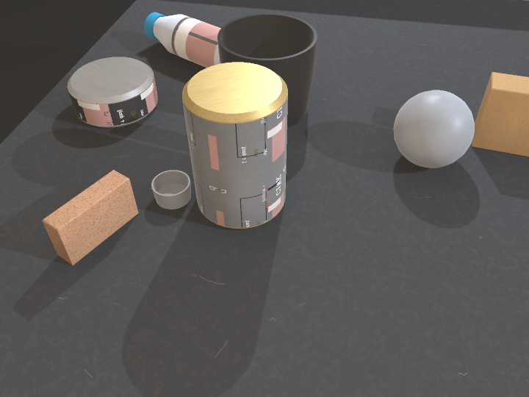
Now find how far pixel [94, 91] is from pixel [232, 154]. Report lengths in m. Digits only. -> 0.212
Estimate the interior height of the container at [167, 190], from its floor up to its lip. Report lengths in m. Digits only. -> 0.013
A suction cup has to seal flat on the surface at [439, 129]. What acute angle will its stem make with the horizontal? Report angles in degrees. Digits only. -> 38
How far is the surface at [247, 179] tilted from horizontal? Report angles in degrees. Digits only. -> 90
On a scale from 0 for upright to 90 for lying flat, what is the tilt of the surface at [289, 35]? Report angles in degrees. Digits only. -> 2
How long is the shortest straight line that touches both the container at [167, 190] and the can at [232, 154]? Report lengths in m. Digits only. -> 0.005
